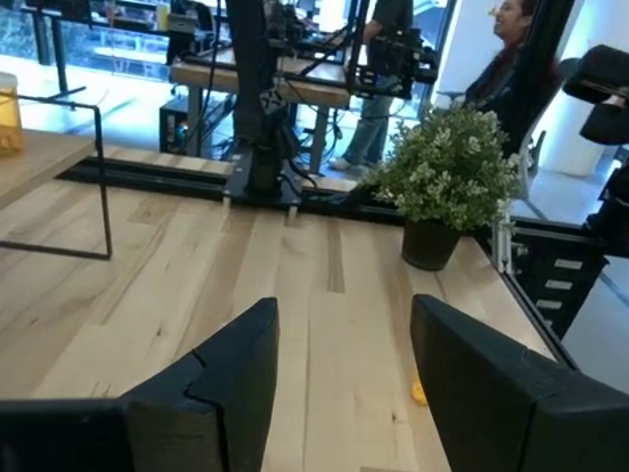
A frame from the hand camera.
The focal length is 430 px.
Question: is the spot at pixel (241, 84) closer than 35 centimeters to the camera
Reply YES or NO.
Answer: NO

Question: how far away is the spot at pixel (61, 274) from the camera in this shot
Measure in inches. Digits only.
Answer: 18.6

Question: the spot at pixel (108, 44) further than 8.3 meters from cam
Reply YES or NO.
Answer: NO

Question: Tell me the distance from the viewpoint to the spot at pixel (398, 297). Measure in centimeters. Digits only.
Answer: 53.8

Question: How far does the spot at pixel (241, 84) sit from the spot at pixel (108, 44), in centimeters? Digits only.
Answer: 381.2

